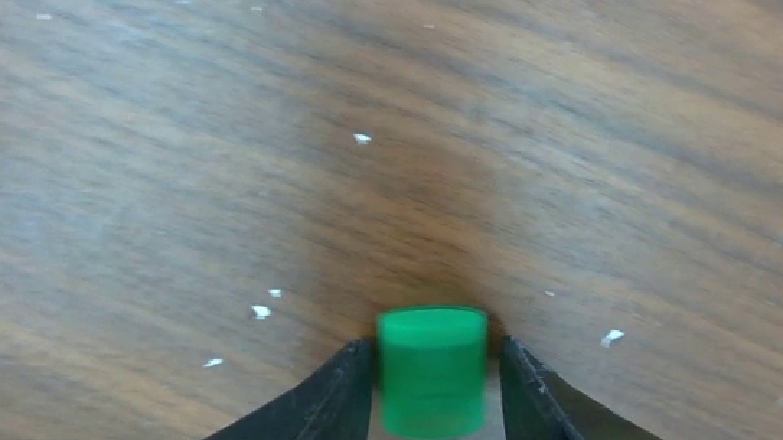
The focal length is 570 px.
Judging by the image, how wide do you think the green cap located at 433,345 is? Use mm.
27 millimetres.
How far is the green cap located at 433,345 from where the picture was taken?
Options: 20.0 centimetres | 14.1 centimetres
14.1 centimetres
